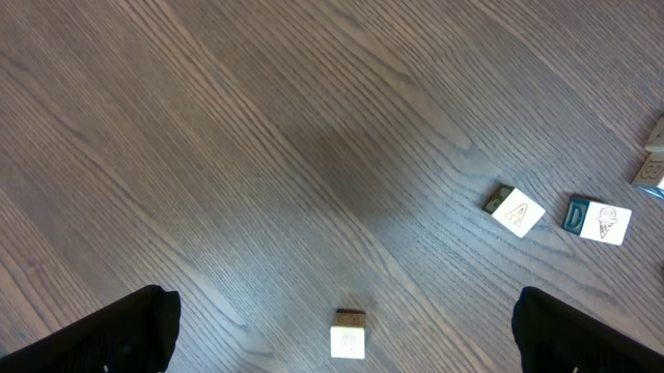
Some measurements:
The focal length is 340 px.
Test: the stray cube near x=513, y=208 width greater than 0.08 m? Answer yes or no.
no
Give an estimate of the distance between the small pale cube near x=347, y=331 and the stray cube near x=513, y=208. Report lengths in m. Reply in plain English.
0.177 m or so.
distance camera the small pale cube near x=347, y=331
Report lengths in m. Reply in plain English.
Estimated at 0.303 m.
